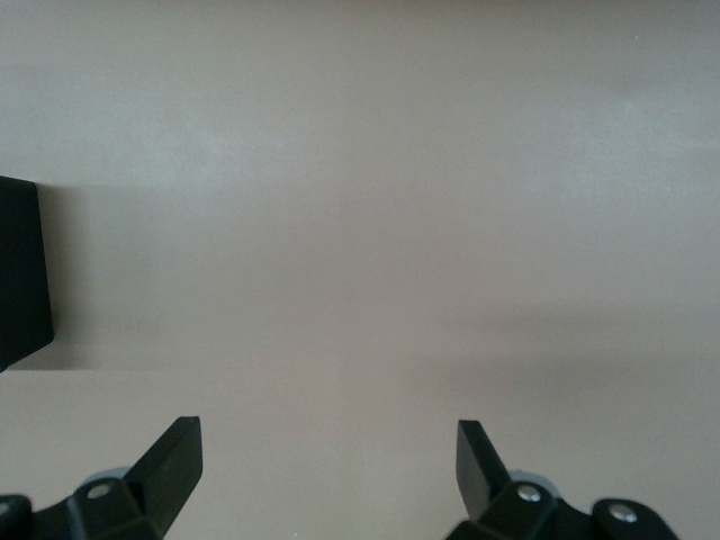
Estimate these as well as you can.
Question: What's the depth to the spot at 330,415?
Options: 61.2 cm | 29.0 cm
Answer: 61.2 cm

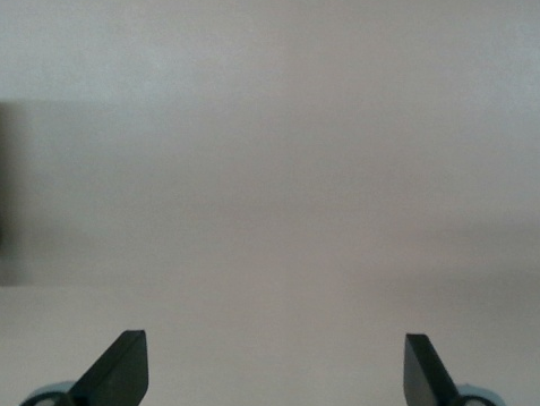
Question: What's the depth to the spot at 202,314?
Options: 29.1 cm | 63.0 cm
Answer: 63.0 cm

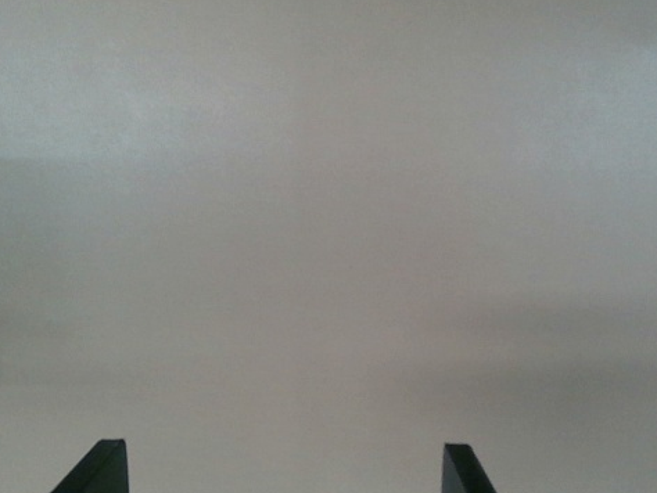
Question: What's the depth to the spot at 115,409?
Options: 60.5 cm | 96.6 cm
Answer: 60.5 cm

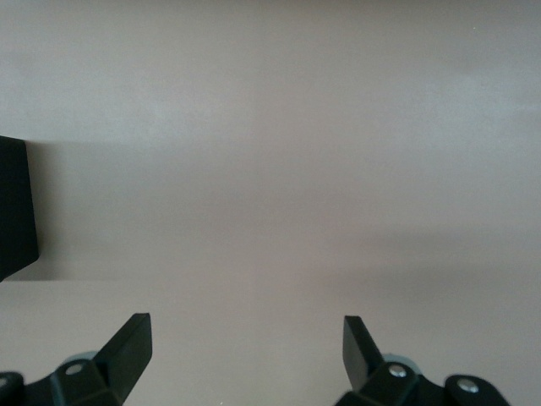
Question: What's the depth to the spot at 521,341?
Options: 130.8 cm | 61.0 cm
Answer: 61.0 cm

